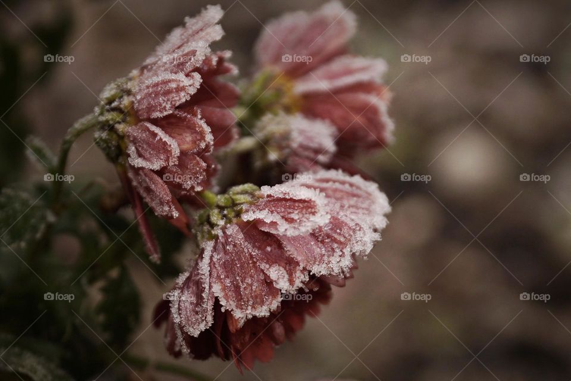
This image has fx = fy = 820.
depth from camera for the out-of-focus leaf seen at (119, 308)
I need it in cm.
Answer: Somewhere near 16.4 centimeters.
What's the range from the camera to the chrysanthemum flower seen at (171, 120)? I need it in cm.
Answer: Close to 12.5 centimeters.
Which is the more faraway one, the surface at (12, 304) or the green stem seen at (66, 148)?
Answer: The surface at (12, 304) sits farther back.
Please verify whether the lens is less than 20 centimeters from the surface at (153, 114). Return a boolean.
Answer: true
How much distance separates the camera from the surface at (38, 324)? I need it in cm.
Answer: Roughly 16.5 centimeters.
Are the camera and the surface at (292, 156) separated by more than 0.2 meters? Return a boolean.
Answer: false
